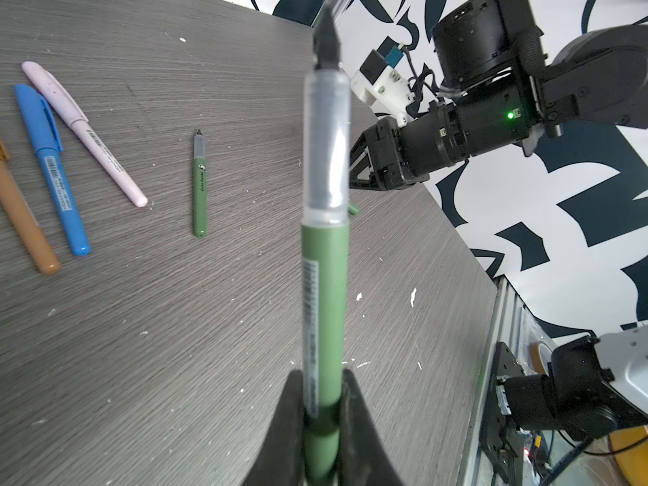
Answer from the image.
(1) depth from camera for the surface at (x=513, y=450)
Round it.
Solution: 38 centimeters
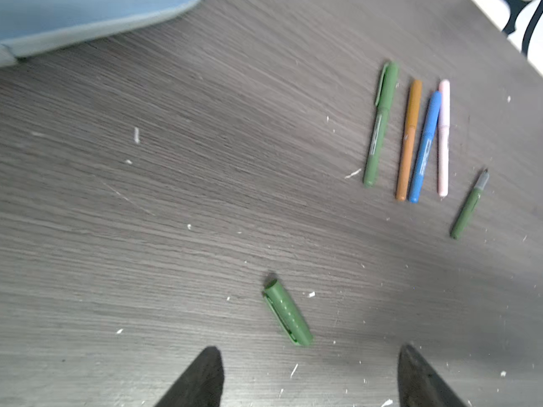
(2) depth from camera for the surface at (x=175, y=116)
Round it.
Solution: 21 centimeters
